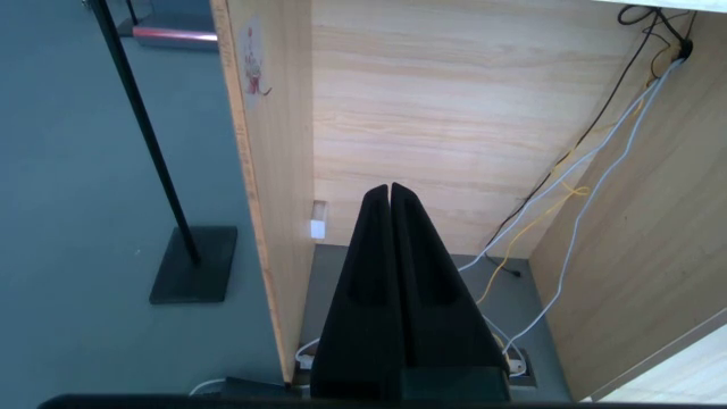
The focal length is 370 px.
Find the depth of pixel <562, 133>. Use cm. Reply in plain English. It's roughly 94.8 centimeters from the lens.
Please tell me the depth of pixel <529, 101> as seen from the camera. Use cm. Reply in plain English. I'd say 88.8 centimeters.
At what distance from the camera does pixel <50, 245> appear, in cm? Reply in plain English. It's 115.8 centimeters away.
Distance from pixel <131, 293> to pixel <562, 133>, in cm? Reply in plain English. Roughly 124.4 centimeters in a straight line.
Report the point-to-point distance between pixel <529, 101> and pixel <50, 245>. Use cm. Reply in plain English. Roughly 141.5 centimeters in a straight line.
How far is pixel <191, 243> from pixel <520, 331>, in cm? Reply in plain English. I'd say 99.5 centimeters.
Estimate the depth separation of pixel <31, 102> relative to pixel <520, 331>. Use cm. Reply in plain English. Estimated 41.7 centimeters.
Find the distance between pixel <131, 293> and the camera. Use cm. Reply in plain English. 108.1 centimeters, roughly.
